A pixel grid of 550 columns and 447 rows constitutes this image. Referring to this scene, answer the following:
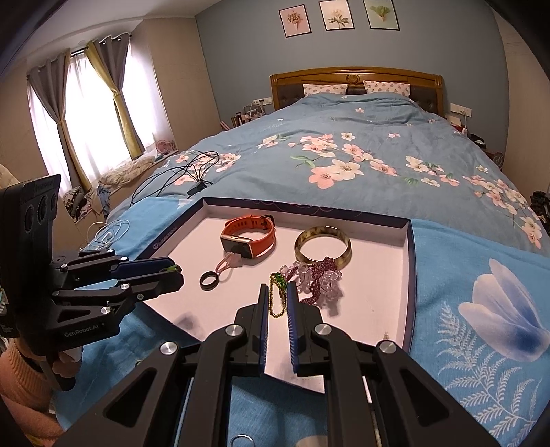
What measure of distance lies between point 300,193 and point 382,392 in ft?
1.421

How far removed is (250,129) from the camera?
119.4 centimetres

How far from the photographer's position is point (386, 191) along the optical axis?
409mm

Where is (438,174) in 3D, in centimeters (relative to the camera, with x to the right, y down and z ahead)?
(51.5, -20.2, 50.2)

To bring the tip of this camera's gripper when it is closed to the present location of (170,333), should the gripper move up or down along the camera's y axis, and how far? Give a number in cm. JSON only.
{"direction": "down", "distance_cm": 5.8}

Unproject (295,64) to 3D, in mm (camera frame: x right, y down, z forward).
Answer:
(205, -1839, 1676)

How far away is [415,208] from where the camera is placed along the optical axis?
357mm

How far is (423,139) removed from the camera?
74.7cm

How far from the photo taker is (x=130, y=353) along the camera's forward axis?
0.516 ft

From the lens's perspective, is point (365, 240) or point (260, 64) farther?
point (260, 64)

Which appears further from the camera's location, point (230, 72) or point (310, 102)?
point (230, 72)

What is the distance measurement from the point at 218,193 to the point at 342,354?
520mm

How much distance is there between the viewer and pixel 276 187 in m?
0.484

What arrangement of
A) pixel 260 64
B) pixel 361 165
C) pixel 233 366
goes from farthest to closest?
1. pixel 260 64
2. pixel 361 165
3. pixel 233 366

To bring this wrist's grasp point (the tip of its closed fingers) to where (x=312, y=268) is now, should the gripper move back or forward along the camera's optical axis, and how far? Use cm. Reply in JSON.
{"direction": "forward", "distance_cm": 5.7}

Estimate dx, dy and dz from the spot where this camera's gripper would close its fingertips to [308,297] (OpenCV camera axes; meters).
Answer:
(0.028, 0.017, 0.055)

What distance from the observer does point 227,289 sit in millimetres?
210

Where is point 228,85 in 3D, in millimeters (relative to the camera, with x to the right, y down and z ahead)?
(-619, -1970, 2153)

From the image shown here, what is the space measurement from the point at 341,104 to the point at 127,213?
65.65 inches

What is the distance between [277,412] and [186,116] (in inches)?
109.47

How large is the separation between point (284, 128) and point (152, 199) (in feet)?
2.260

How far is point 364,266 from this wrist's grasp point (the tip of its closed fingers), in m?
0.113

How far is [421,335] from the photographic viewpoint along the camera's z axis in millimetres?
131

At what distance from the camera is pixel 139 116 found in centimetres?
183.3

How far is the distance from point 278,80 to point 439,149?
1.905 meters

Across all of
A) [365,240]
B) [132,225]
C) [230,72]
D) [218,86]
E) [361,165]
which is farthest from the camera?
[218,86]

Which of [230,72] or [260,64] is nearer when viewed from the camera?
[260,64]
